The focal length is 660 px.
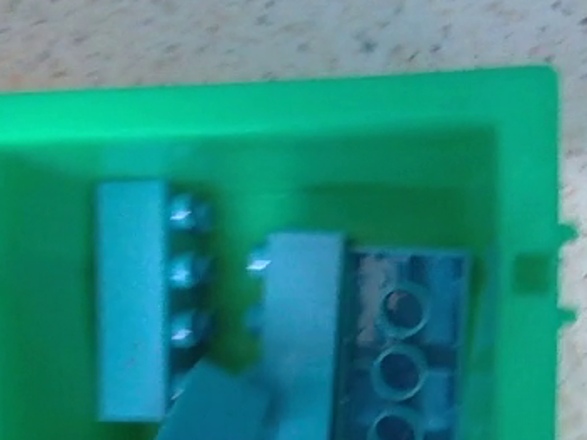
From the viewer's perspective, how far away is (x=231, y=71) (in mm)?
209

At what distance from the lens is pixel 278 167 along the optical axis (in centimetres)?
15.3

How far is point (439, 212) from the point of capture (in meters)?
0.18

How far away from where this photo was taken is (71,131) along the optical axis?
0.13 m

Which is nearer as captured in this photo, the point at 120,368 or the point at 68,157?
the point at 68,157

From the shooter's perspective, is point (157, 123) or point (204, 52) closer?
point (157, 123)

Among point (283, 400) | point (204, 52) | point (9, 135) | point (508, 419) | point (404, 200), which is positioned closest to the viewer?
point (508, 419)

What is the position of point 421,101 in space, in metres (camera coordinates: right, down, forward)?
(0.022, -0.020, 0.117)

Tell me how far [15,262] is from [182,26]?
10.3 cm

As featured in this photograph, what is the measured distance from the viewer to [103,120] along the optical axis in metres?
0.13

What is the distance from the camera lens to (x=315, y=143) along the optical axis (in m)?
0.13

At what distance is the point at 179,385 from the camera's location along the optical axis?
17.4 cm

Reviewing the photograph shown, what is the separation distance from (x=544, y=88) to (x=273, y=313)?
3.25 inches

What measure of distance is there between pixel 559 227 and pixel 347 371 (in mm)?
75

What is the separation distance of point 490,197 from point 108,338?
10.6cm

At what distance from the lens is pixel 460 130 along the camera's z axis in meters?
0.12

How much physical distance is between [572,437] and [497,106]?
109mm

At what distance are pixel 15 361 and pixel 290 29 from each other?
0.12 meters

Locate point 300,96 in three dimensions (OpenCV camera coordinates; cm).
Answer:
(0.1, -2.2, 12.2)

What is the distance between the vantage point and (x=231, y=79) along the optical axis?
0.21 meters

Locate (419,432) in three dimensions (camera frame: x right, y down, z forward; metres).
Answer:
(0.032, 0.053, 0.161)

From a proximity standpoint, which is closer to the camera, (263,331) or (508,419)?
(508,419)

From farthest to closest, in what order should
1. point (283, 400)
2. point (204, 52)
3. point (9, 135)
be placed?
1. point (204, 52)
2. point (283, 400)
3. point (9, 135)
